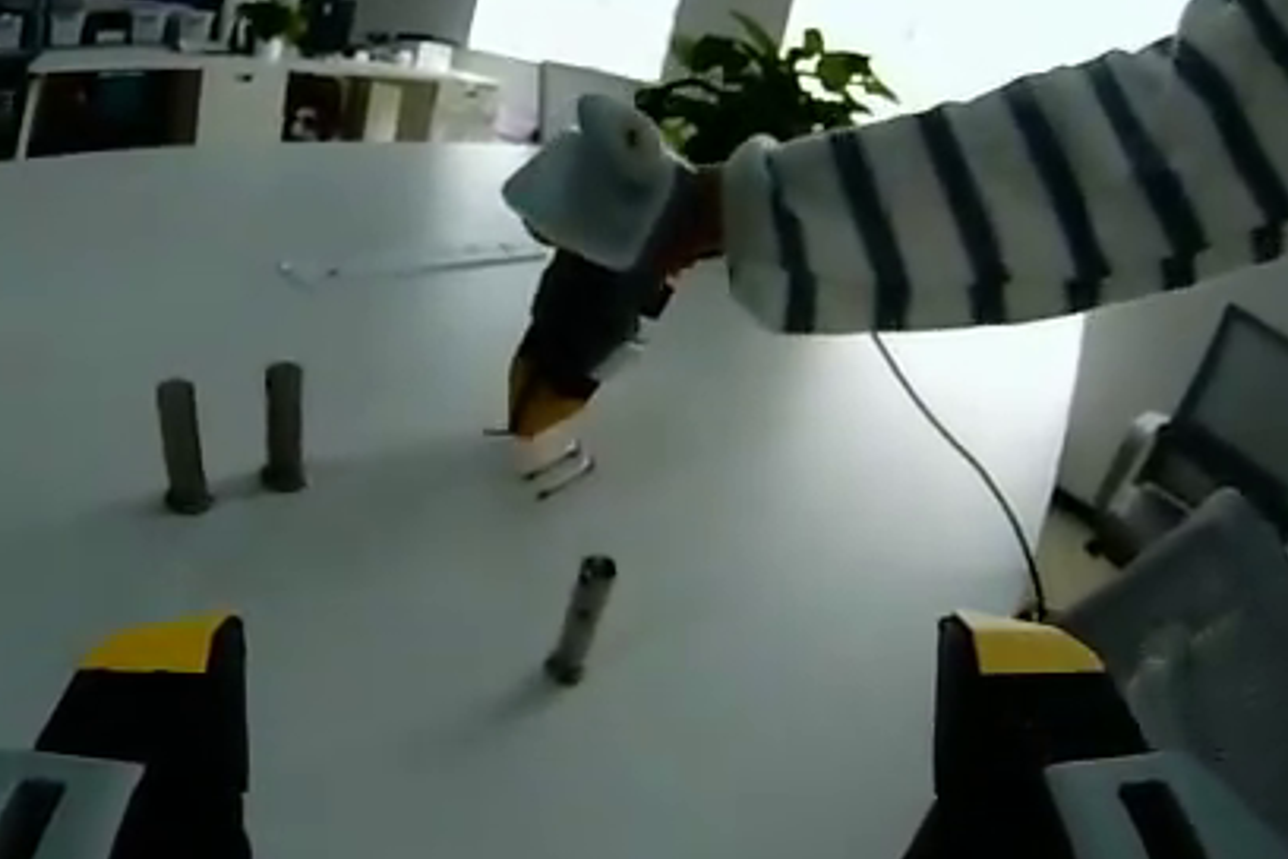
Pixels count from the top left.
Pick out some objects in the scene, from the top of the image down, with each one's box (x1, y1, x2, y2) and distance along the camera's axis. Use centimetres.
1. white storage box: [174, 9, 215, 54]; 393.0 cm
2. green potted plant: [635, 13, 897, 164]; 96.4 cm
3. dark gray cylinder: [262, 363, 306, 493]; 31.0 cm
4. dark gray cylinder: [155, 379, 212, 515]; 27.4 cm
5. dark gray cylinder: [546, 556, 616, 685]; 22.8 cm

